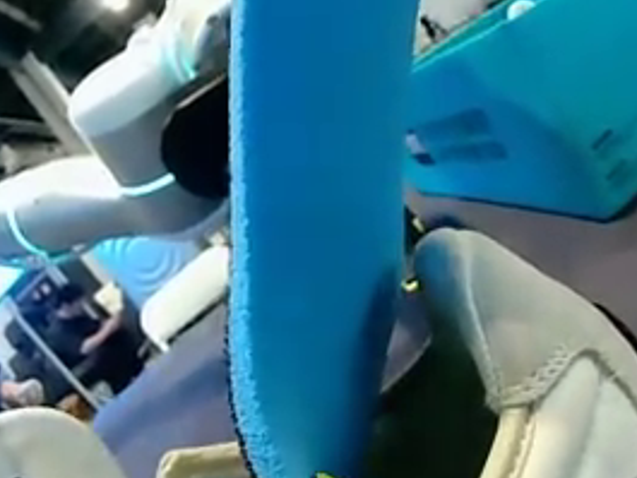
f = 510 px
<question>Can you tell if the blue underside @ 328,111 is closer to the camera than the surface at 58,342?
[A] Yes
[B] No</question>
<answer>[A]</answer>
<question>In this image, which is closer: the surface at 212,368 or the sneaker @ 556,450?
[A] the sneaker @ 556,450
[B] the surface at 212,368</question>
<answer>[A]</answer>
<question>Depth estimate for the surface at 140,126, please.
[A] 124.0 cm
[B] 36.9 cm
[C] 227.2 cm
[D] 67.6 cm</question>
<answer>[B]</answer>
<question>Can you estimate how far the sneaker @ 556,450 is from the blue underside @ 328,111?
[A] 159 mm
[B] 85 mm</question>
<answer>[B]</answer>
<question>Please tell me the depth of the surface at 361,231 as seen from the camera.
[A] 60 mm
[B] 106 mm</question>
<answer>[B]</answer>
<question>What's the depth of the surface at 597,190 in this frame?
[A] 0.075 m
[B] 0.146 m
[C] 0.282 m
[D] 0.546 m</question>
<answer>[C]</answer>
